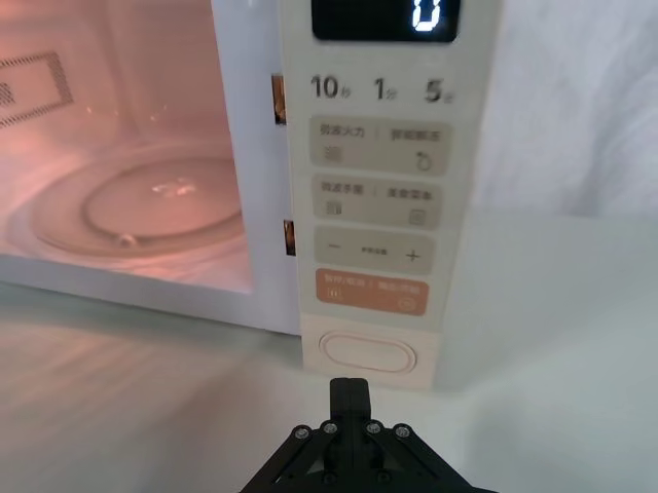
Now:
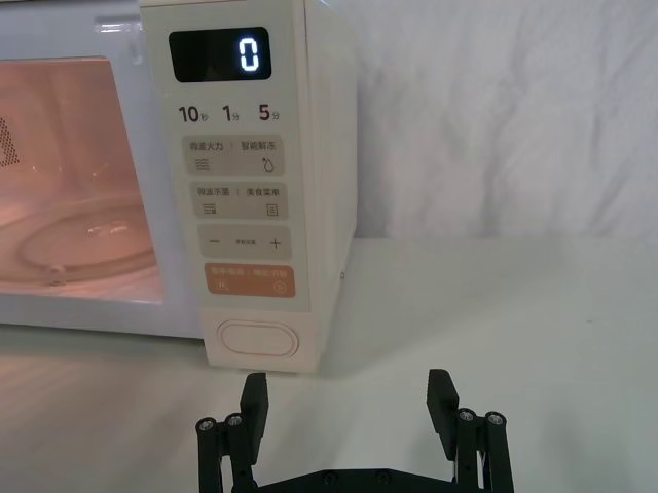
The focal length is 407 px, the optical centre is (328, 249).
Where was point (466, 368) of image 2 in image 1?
[597, 394]
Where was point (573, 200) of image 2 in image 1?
out of view
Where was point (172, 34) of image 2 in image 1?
out of view
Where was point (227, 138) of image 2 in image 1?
[374, 122]
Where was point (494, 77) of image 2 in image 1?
[638, 18]
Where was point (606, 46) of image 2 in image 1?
out of view
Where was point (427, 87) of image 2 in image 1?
[546, 30]
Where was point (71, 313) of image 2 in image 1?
[146, 294]
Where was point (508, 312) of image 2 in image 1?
[636, 322]
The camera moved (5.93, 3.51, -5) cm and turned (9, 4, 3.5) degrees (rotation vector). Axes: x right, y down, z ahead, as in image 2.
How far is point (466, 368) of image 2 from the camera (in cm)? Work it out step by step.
Match in image 1: (597, 394)
Lens distortion: small
With the camera's turn undone = (597, 394) rotated by (-9, -4, -3.5) degrees = (584, 446)
Parallax in x = 584 - 466 = 118 px
Pixels from centre = 584 - 328 = 256 px
Depth = (focal length × move right - pixels from centre × move ahead) / parallax = (407 × 5.93 - 256 × (-5)) / 118 = (2413.51 - (-1280)) / 118 = 3693.51 / 118 = 31.3 cm
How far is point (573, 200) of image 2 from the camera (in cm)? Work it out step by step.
Match in image 1: out of view, so can't triangulate
Estimated depth ≈ 55.9 cm
